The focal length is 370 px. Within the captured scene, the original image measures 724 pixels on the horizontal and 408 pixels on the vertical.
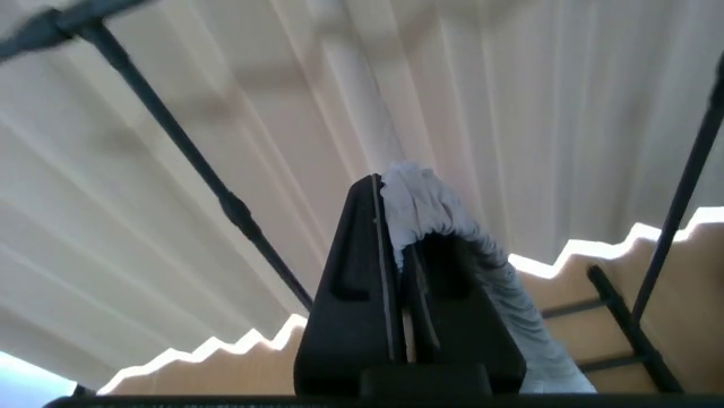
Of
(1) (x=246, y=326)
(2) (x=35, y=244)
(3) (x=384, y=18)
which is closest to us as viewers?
(3) (x=384, y=18)

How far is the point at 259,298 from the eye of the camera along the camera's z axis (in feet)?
3.580

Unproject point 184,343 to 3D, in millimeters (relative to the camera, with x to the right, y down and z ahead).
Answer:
(-595, 479, 1249)

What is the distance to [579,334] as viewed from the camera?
3.385 ft

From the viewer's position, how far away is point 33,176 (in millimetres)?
725

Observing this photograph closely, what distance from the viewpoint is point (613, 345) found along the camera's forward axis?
0.992 m

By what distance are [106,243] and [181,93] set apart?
49.0cm

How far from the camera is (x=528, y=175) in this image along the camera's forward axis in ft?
2.719

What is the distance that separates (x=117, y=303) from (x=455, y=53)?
3.640 ft

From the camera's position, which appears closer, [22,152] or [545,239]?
[22,152]

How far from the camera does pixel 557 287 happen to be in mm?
1118

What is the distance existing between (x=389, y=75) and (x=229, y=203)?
0.345m

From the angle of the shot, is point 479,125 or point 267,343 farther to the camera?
point 267,343

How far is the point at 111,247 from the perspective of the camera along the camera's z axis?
88.9 cm

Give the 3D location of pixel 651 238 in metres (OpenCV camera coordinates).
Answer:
(0.846, 0.101, 1.052)

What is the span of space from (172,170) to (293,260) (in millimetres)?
368

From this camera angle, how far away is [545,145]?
0.774 m

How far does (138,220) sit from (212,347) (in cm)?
64.7

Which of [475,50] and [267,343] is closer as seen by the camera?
[475,50]

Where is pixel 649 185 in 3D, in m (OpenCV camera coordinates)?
(0.715, -0.045, 0.894)

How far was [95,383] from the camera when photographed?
1.418 m

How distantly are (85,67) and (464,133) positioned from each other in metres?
0.669

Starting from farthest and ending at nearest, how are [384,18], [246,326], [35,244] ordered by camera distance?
[246,326], [35,244], [384,18]
